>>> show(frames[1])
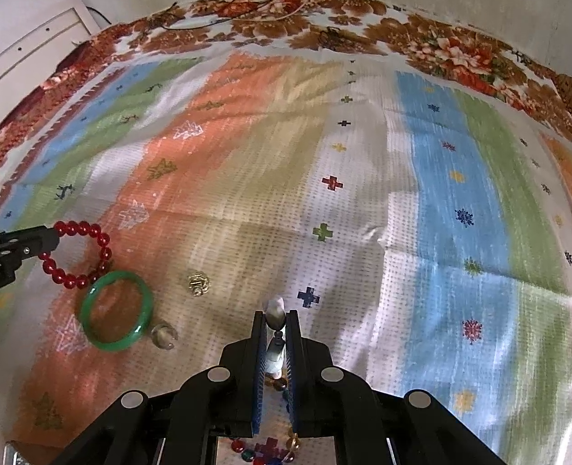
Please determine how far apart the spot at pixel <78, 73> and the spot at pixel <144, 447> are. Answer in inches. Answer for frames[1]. 37 inches
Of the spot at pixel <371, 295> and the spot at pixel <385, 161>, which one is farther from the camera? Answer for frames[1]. the spot at pixel <385, 161>
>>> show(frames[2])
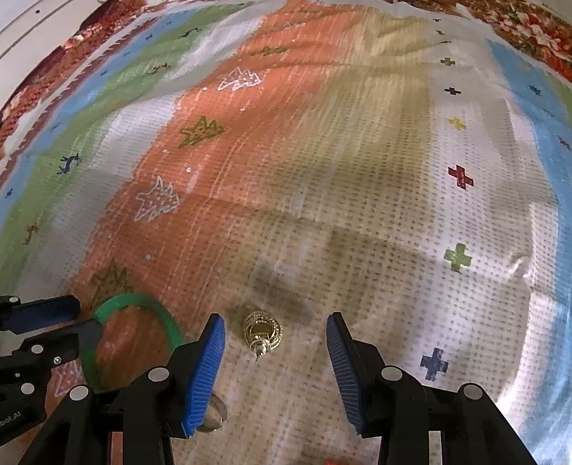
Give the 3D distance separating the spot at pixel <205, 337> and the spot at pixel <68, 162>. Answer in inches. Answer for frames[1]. 14 inches
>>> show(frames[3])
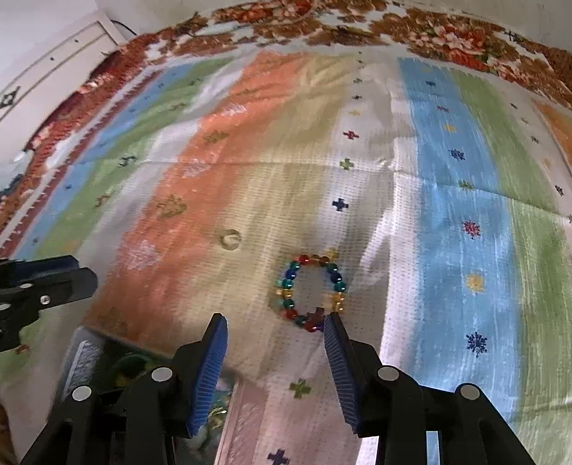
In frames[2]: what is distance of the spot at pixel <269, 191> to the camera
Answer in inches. 7 inches
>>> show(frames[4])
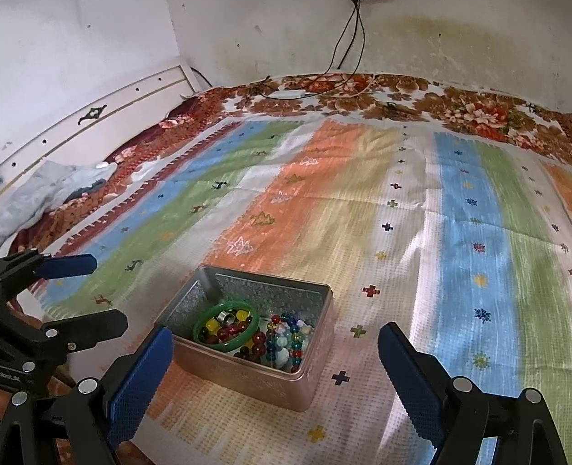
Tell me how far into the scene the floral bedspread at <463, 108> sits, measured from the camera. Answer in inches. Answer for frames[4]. 29 inches
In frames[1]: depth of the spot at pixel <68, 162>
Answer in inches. 13 inches
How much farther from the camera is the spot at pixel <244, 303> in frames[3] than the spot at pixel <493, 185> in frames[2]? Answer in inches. 3 inches
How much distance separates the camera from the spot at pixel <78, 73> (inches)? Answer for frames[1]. 22 inches
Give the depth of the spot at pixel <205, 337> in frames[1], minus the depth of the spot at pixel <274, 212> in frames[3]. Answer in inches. -4 inches
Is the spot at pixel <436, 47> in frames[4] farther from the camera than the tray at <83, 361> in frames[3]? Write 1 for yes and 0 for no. 1
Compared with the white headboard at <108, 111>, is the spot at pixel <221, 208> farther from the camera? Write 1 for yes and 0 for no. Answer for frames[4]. 0
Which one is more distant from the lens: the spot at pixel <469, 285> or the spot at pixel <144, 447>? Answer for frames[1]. the spot at pixel <469, 285>
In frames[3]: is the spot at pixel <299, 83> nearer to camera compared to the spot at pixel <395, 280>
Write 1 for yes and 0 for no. 0
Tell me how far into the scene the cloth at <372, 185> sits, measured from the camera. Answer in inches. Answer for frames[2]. 6 inches
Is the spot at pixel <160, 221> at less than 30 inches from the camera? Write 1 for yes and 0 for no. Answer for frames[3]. 1
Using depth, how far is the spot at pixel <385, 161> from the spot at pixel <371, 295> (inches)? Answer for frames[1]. 6 inches
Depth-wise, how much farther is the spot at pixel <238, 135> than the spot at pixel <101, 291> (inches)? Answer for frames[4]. 17 inches
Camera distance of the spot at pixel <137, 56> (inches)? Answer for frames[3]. 30 inches
